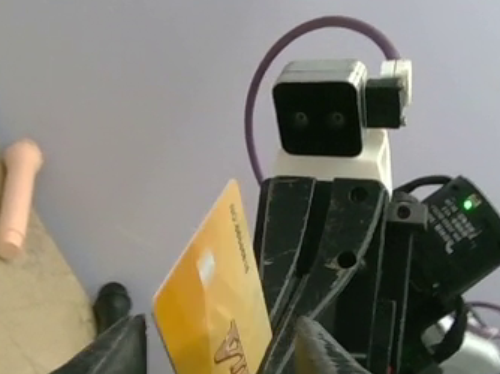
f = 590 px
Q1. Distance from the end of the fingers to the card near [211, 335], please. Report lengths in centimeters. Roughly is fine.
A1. 1 cm.

